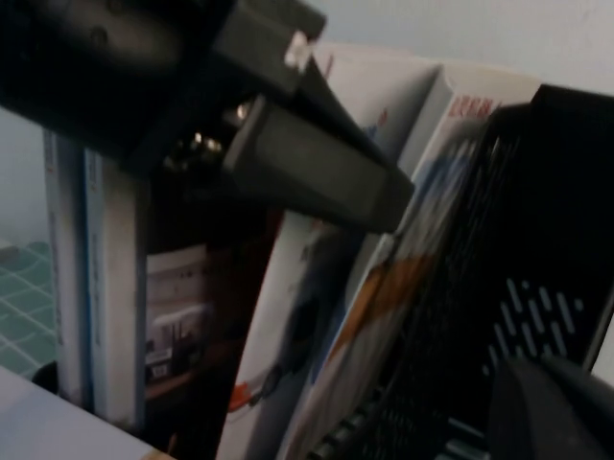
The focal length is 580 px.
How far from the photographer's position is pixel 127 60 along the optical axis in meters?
0.15

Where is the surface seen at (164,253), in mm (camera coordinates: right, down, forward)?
(-58, 7, 248)

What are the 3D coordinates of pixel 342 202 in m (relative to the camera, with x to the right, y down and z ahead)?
(0.013, -0.011, 0.180)

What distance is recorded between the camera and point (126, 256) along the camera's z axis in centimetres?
23.2

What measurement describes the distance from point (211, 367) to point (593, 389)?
0.23m

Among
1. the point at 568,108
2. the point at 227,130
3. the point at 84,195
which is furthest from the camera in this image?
the point at 568,108

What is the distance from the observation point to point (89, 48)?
0.15 metres

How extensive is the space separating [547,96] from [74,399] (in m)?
0.31

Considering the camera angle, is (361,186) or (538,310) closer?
(361,186)

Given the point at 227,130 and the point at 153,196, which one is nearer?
the point at 227,130

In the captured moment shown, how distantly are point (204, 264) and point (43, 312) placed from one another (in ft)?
1.09

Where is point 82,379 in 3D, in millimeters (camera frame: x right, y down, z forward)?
(-96, 64, 260)

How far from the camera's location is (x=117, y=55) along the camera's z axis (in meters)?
0.15

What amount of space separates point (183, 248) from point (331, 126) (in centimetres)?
11.1

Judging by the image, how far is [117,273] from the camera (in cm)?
23.3

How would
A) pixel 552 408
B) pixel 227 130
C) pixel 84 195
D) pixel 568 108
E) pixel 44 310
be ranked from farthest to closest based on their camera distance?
pixel 44 310 > pixel 568 108 > pixel 84 195 > pixel 227 130 > pixel 552 408

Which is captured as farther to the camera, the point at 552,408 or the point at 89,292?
the point at 89,292

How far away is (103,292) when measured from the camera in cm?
23.3

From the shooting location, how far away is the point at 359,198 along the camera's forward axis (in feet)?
0.61

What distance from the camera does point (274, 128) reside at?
161mm

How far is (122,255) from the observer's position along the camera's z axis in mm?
231

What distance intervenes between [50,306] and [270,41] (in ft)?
1.57
